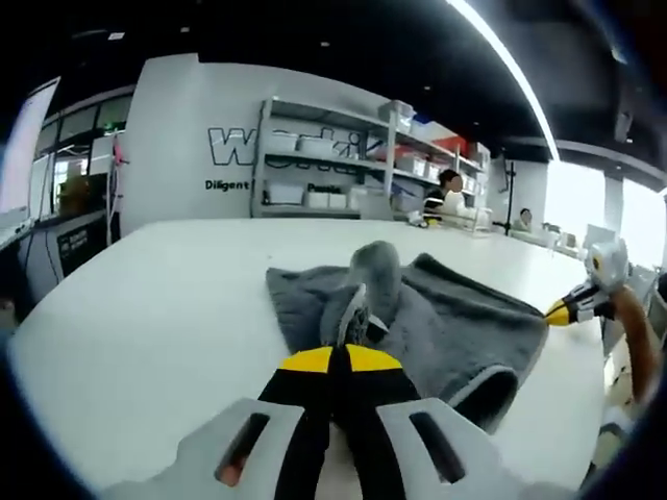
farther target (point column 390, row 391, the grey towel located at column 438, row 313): the grey towel located at column 438, row 313
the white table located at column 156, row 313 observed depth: 0.19 m
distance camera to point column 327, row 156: 2.28 m
